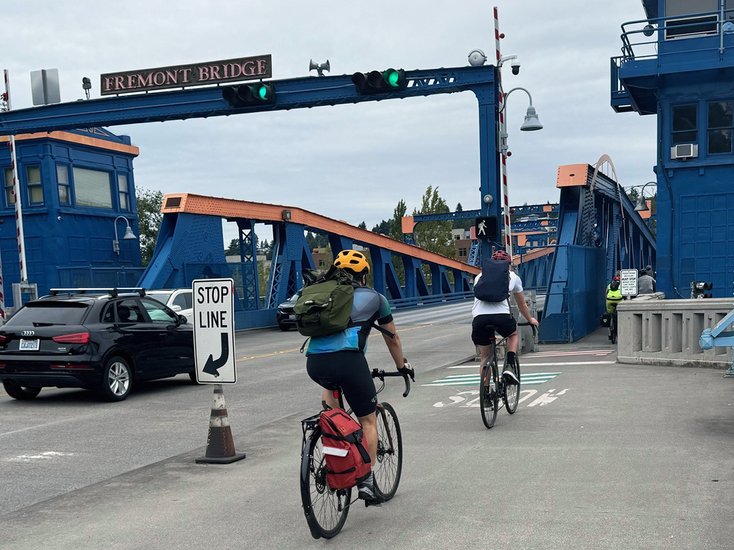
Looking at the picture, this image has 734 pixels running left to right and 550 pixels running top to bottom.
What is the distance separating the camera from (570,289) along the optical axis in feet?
61.7

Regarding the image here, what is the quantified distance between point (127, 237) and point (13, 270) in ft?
14.5

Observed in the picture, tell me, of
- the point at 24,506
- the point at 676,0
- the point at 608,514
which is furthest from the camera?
the point at 676,0

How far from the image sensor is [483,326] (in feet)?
28.3

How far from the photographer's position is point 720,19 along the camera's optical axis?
19642 mm

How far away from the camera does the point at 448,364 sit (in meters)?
15.1

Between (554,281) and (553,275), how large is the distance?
200mm

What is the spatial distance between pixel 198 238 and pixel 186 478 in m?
21.7

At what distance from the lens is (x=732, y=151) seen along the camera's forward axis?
2049 centimetres

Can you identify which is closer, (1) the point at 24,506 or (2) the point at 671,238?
(1) the point at 24,506

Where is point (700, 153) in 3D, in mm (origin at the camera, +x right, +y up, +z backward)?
(8561, 3130, -20720)

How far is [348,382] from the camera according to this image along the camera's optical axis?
202 inches

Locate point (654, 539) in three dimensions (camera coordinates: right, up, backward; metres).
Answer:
(1.70, -1.56, -4.77)

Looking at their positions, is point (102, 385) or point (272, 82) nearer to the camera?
point (102, 385)

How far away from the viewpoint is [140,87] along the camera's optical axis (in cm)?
1941

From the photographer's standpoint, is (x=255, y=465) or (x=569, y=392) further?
(x=569, y=392)

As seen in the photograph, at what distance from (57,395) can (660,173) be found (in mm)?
15906

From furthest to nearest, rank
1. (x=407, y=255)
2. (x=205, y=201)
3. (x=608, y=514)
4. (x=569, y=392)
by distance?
(x=407, y=255) > (x=205, y=201) > (x=569, y=392) > (x=608, y=514)

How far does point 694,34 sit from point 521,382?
13.1 meters

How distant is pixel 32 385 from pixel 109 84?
409 inches

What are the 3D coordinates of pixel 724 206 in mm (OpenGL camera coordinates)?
(9098, 1735, -20543)

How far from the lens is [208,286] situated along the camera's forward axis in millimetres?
7291

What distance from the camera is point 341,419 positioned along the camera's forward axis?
16.3ft
